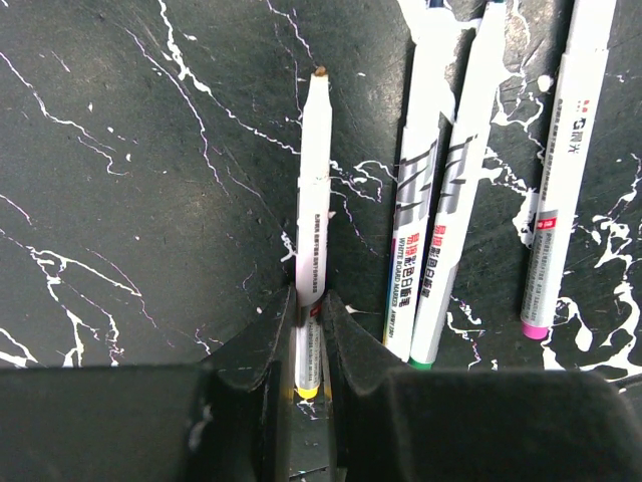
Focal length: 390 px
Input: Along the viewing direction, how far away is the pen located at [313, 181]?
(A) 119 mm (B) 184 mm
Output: A
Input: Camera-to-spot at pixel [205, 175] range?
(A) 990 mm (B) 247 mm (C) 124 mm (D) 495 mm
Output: C
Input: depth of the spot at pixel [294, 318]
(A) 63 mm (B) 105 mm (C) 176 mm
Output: B
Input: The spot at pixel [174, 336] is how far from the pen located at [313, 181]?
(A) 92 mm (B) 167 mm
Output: A
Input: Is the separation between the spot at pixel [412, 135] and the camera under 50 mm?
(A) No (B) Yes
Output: A
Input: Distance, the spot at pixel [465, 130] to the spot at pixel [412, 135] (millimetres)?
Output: 15 mm.
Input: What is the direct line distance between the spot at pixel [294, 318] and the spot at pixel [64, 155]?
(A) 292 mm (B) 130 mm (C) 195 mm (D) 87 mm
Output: D
